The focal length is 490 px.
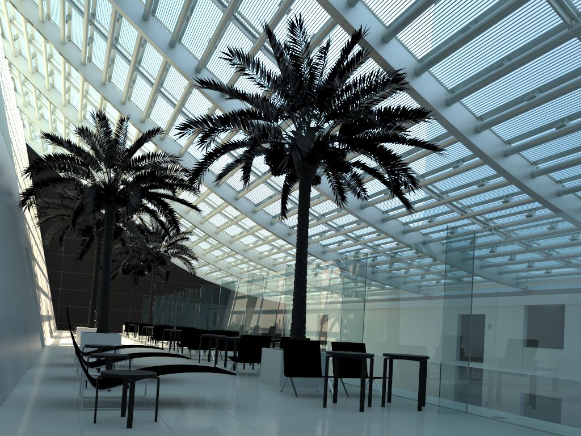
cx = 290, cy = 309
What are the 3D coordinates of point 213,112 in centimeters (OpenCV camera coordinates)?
(-252, -643, 1606)

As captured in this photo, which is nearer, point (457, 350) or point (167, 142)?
point (457, 350)

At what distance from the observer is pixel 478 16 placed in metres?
8.98

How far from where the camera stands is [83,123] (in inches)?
967

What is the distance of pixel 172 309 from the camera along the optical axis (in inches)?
1093

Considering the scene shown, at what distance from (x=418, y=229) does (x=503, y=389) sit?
11137mm

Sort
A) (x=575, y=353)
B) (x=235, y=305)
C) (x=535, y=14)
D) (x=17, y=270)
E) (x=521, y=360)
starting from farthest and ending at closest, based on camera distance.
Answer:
(x=535, y=14)
(x=235, y=305)
(x=17, y=270)
(x=521, y=360)
(x=575, y=353)

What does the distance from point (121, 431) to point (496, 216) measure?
44.5ft

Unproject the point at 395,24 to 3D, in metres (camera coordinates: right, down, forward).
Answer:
(2.03, -5.54, 9.60)

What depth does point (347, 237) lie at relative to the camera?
2032 cm

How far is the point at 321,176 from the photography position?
52.8ft

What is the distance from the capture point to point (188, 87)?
15.6m

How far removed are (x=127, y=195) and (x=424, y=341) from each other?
930cm

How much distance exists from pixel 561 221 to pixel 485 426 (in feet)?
8.66

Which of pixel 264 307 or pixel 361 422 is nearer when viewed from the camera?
pixel 361 422

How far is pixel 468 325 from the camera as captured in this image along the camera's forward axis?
7148 millimetres

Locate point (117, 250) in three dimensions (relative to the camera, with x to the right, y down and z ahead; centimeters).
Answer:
(-912, -316, 2602)

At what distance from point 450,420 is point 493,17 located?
687 cm

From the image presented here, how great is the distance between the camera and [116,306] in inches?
1462

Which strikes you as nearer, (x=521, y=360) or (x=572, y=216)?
(x=572, y=216)

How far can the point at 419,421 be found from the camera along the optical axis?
6164 mm

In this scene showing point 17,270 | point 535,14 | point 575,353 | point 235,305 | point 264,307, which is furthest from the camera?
point 535,14

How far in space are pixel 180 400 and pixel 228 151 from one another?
545cm
